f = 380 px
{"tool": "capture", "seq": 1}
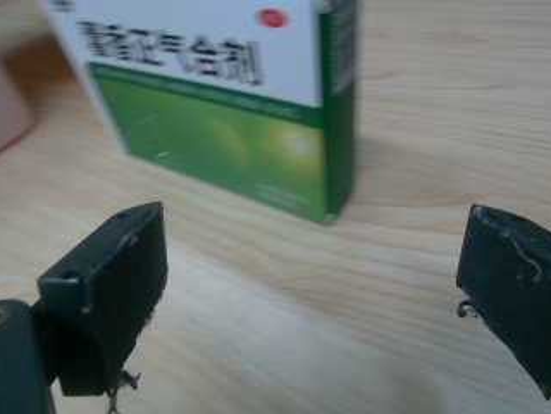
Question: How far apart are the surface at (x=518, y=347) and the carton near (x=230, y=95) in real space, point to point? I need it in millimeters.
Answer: Best guess: 116 millimeters.

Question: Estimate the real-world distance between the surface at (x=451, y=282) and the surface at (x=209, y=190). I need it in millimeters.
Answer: About 116 millimeters, straight-line.

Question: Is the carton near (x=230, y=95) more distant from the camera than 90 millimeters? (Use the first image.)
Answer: Yes.

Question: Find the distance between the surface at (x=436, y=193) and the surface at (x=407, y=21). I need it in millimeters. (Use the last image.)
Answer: Around 205 millimeters.

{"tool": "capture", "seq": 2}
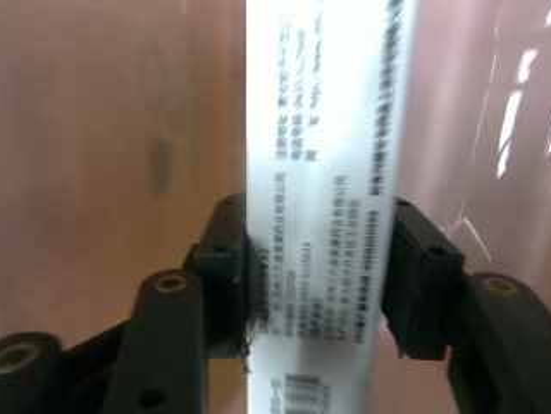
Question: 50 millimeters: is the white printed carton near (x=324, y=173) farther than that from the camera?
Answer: Yes.

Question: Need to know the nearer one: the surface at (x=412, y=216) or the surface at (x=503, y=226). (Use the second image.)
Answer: Closer: the surface at (x=412, y=216)

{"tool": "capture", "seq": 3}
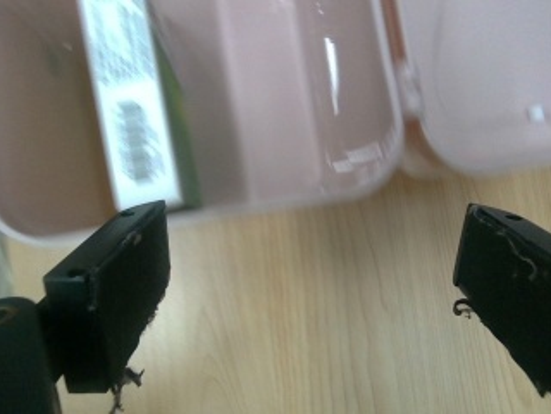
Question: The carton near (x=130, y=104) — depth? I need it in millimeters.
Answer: Looks like 167 millimeters.

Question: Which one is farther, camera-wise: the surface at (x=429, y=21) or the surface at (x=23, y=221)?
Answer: The surface at (x=429, y=21), it's more distant.

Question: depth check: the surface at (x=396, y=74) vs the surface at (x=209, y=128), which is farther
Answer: I'd go with the surface at (x=209, y=128).

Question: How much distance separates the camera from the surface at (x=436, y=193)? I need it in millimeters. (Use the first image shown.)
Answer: Close to 167 millimeters.

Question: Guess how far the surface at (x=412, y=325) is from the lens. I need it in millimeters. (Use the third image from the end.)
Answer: About 127 millimeters.

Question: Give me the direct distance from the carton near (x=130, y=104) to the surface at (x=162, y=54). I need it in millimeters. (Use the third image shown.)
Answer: Best guess: 36 millimeters.

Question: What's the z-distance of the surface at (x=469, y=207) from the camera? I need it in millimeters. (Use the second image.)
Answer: Maybe 161 millimeters.

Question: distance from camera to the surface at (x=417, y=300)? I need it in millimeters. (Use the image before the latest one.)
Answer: It's 75 millimeters away.

